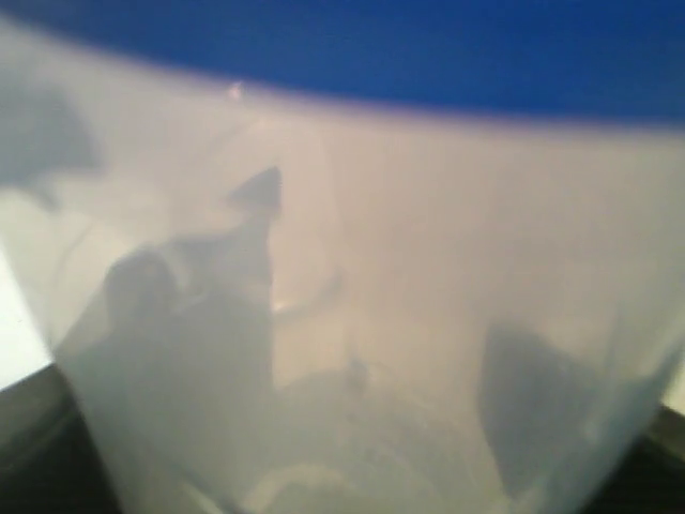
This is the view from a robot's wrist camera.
Need depth of point x=683, y=105 from the camera.
It's about 26.9 cm away.
Depth estimate for point x=681, y=167, please.
Close to 26.2 cm.
how far apart point x=683, y=105 and point x=681, y=167
Best guess: 3.3 cm.
